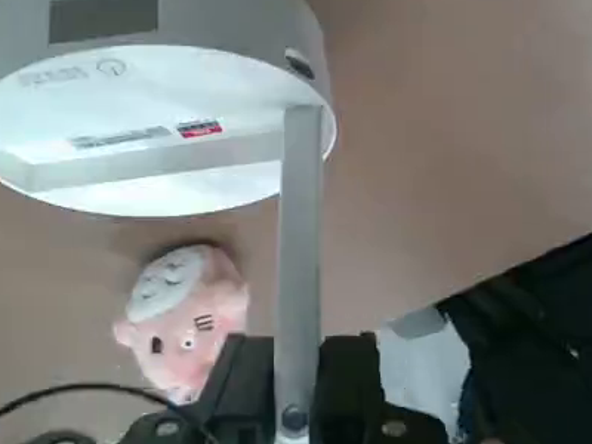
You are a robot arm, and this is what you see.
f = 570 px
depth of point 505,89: 0.31 meters
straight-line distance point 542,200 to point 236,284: 0.24 meters
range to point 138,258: 0.40 meters
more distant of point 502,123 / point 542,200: point 542,200
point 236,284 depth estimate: 0.37 meters
